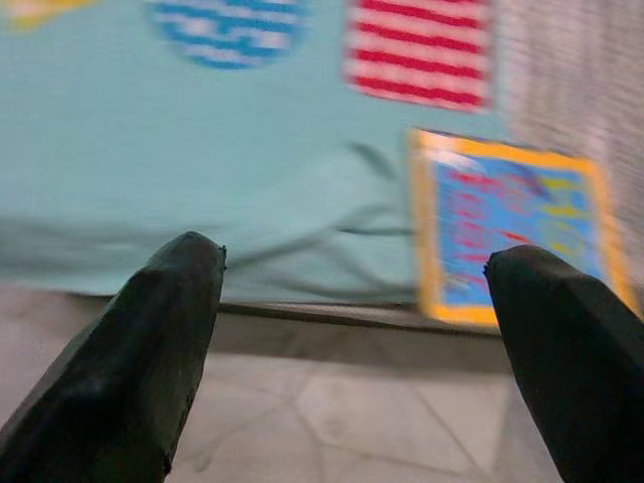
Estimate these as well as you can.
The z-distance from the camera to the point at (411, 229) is 13.2 inches.
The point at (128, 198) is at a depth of 11.6 inches.
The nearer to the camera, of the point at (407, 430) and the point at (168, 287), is the point at (168, 287).
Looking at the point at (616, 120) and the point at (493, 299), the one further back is the point at (616, 120).
